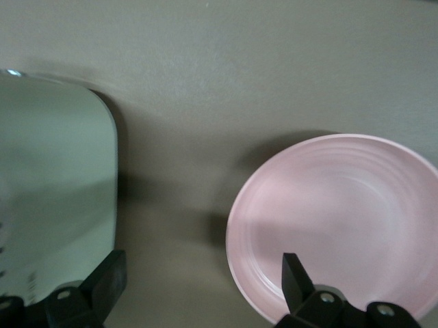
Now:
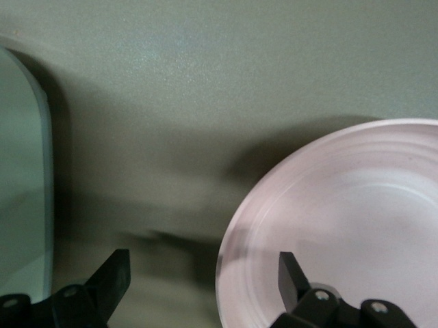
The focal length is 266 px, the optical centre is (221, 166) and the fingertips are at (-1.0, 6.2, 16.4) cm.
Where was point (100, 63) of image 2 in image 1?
[148, 97]
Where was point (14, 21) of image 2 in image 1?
[93, 72]
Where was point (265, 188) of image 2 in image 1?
[258, 179]
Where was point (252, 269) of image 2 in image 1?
[251, 232]
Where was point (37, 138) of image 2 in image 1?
[108, 147]
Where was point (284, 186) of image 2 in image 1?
[273, 179]
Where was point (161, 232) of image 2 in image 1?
[189, 207]
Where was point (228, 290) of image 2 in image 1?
[234, 249]
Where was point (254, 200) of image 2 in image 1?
[251, 187]
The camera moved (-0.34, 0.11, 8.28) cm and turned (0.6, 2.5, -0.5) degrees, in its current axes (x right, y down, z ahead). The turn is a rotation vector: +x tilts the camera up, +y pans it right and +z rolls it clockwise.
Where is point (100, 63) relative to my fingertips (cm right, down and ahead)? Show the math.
In image 1: (148, 97)
Lens distortion: small
Without the rotation = (148, 97) rotated by (-0.6, -2.5, 0.5) degrees = (136, 98)
Shift in x = 136 − 100 = 36 px
Pixels from centre = 136 − 221 = -85 px
Depth = (focal length × move right − pixels from centre × move ahead) ÷ shift = (266 × (-0.34) − (-85) × 8.28) ÷ 36 = (-90.44 − (-703.8)) ÷ 36 = 613.36 ÷ 36 = 17.0 cm
Right of the camera = (x − centre x) × depth ÷ focal length = (100 − 221) × 17.0 ÷ 266 = -7.7 cm
Down from the camera = (y − centre y) × depth ÷ focal length = (63 − 166) × 17.0 ÷ 266 = -6.6 cm
Offset = (right, down, depth) − fingertips = (-7.7, -6.6, 17.0) − (-1.0, 6.2, 16.4) = (-6.7, -12.8, 0.6) cm
Between the fingers? no
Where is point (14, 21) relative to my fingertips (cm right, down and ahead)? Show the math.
In image 1: (93, 72)
Lens distortion: small
Without the rotation = (93, 72) rotated by (-0.6, -2.5, 0.5) degrees = (80, 72)
Shift in x = 80 − 14 = 66 px
Pixels from centre = 80 − 221 = -141 px
Depth = (focal length × move right − pixels from centre × move ahead) ÷ shift = (266 × (-0.34) − (-141) × 8.28) ÷ 66 = (-90.44 − (-1167.48)) ÷ 66 = 1077.04 ÷ 66 = 16.3 cm
Right of the camera = (x − centre x) × depth ÷ focal length = (14 − 221) × 16.3 ÷ 266 = -12.7 cm
Down from the camera = (y − centre y) × depth ÷ focal length = (21 − 166) × 16.3 ÷ 266 = -8.9 cm
Offset = (right, down, depth) − fingertips = (-12.7, -8.9, 16.3) − (-1.0, 6.2, 16.4) = (-11.7, -15.1, -0.1) cm
Between the fingers? no
